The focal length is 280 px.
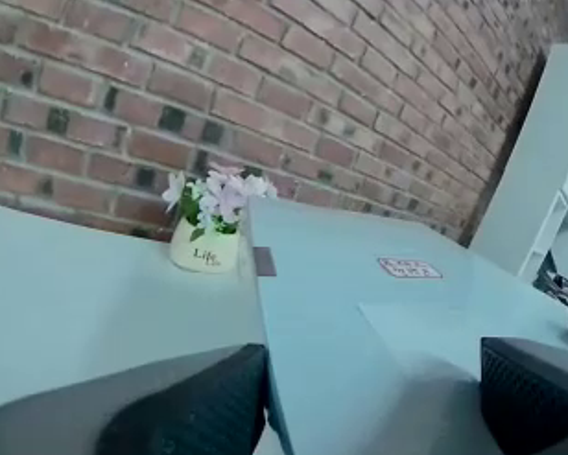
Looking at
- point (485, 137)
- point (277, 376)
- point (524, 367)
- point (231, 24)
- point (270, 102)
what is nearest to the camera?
point (524, 367)

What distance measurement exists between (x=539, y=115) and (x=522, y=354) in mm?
1244

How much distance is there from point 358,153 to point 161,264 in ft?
1.619

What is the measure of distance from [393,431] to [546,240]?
4.253ft

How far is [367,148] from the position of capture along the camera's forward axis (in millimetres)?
660

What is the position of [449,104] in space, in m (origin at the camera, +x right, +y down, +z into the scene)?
(0.483, -0.383, 0.692)

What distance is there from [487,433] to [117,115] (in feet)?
1.902

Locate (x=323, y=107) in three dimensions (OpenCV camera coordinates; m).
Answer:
(0.077, -0.262, 0.574)

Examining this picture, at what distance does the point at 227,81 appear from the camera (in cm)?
48.8

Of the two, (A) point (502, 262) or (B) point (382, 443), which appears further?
(A) point (502, 262)

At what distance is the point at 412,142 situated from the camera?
0.704 metres

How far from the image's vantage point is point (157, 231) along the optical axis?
563 millimetres

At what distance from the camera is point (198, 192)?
442mm

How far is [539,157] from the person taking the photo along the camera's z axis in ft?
2.419

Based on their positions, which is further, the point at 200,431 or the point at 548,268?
the point at 548,268

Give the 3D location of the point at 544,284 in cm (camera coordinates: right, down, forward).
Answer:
(121.7, 30.5, 93.9)

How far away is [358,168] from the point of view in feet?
2.221

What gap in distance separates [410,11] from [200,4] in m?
0.486

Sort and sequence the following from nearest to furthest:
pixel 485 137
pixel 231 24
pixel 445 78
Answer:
pixel 231 24
pixel 445 78
pixel 485 137

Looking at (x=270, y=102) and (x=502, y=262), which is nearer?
(x=270, y=102)

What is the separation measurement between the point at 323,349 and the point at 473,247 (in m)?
1.135

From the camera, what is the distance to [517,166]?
2.681 ft

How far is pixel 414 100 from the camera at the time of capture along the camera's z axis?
0.644m
